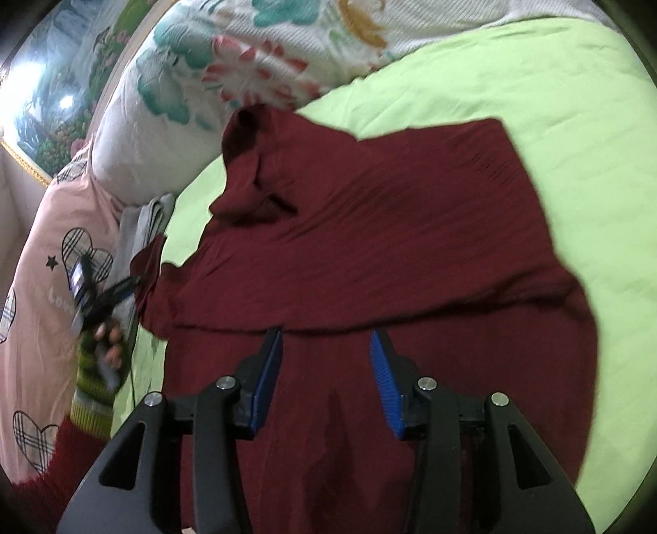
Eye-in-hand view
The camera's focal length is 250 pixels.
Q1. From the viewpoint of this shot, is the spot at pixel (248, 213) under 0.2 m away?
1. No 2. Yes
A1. 1

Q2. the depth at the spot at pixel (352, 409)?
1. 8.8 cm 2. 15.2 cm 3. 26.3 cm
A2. 2

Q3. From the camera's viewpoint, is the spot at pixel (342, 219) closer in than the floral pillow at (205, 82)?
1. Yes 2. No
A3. 1

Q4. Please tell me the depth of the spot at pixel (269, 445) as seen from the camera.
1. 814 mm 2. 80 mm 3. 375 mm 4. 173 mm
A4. 4

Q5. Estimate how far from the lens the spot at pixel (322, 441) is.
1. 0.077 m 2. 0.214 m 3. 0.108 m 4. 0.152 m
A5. 4

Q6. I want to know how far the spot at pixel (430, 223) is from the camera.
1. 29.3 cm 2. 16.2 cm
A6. 2

